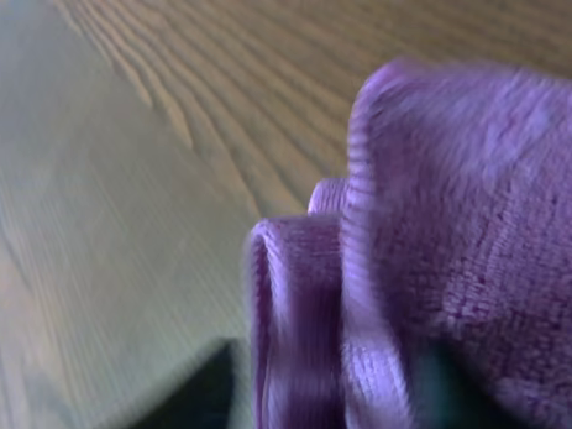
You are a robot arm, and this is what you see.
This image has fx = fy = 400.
TCP correction for the cloth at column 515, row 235 (mm; use signs: + is right and down):
[+51, -23]
